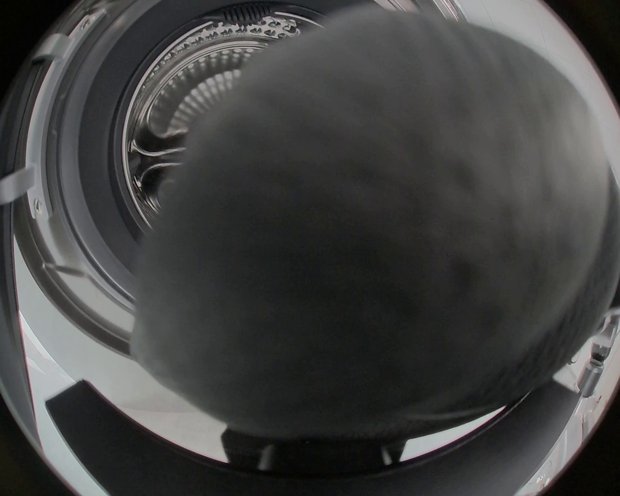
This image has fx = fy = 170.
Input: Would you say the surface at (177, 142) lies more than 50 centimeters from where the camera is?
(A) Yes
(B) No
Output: (B)
